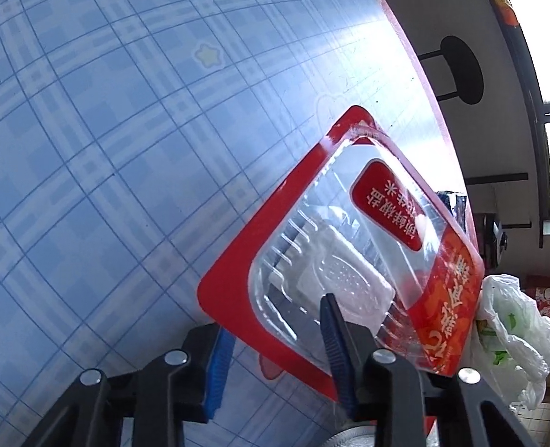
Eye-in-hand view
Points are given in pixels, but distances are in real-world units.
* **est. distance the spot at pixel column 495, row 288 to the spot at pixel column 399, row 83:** 233 millimeters
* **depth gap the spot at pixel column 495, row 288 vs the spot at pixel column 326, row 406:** 28 millimeters
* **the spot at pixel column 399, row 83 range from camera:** 271 millimeters
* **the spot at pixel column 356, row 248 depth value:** 118 millimeters
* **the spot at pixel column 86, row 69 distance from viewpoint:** 92 millimeters
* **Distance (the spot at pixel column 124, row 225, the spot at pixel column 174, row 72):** 76 millimeters
